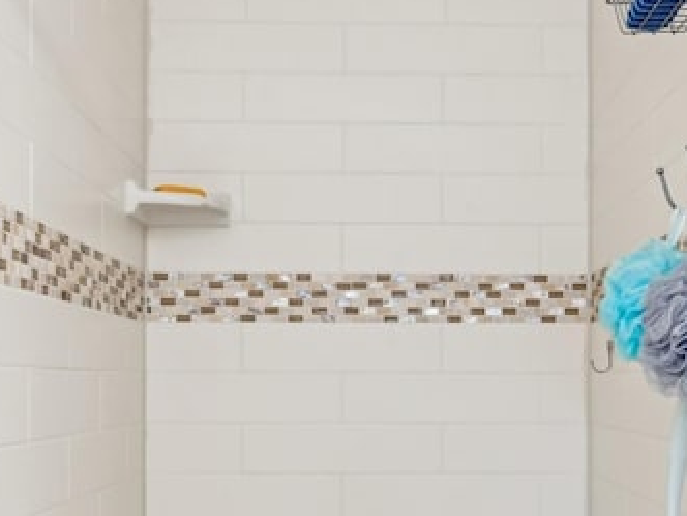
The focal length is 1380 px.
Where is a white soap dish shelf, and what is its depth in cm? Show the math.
Location: (176, 208)
Endpoints: (123, 202), (230, 214)
Size in pixels = sqrt((230 - 123)**2 + (214 - 202)**2) = 108 px
Real size ~ 18.7 cm
Depth = focal length * real size / size in pixels = 1380 * 18.7 / 108 = 238.9 cm
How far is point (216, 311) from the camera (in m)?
2.50
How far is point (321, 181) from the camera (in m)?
2.51
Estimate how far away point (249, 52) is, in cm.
249.9
